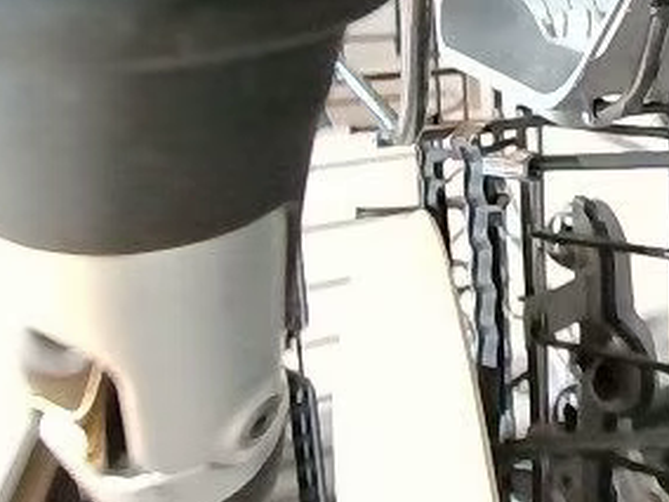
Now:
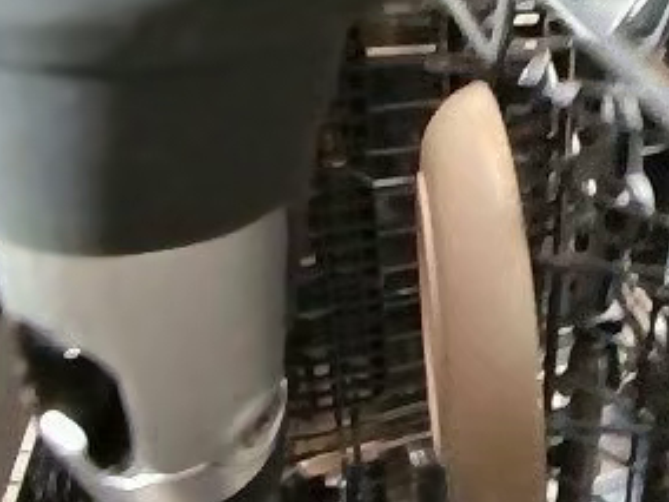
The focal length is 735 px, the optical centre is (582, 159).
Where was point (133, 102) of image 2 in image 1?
on the gripper
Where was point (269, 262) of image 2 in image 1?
on the gripper
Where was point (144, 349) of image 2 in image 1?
on the gripper
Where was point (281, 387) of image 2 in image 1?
on the gripper
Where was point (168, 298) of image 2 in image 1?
on the gripper
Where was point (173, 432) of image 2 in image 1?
on the gripper
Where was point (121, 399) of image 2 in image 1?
on the gripper
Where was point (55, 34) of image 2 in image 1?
on the gripper
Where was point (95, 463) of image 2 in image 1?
on the gripper
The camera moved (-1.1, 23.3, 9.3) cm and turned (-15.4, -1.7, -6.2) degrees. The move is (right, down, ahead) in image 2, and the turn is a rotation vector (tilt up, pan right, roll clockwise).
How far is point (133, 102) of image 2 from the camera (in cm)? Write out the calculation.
Match in image 1: it moves with the camera, so can't triangulate
Depth: about 5.2 cm
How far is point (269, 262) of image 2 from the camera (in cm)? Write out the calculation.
Match in image 1: it moves with the camera, so can't triangulate
Depth: about 7.3 cm
